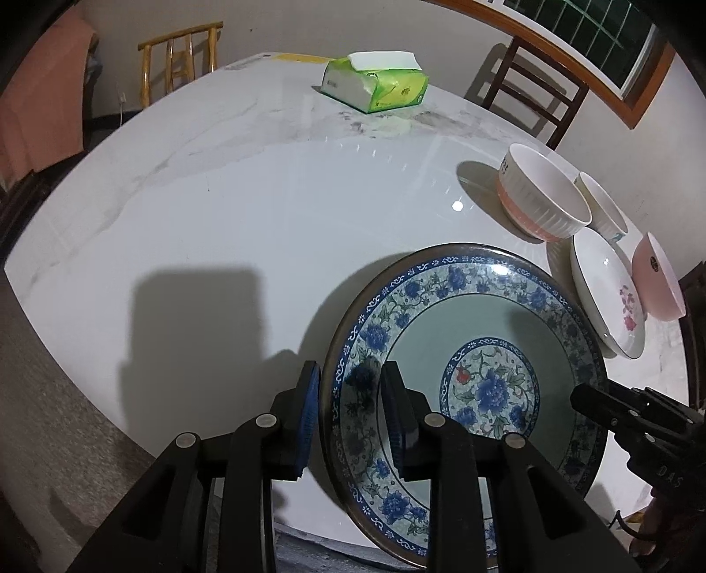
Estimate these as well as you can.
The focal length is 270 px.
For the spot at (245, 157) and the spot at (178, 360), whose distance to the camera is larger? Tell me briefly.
The farther one is the spot at (245, 157).
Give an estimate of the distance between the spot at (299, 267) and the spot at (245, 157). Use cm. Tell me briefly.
Somewhere around 14.0 centimetres.
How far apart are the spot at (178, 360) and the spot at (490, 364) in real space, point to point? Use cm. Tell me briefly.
Straight line: 18.7 centimetres.
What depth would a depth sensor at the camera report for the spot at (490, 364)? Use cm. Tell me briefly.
About 14.9 centimetres from the camera.
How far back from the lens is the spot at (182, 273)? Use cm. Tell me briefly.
Maybe 15.7 centimetres.
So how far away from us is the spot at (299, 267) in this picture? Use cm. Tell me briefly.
The depth is 17.3 centimetres.
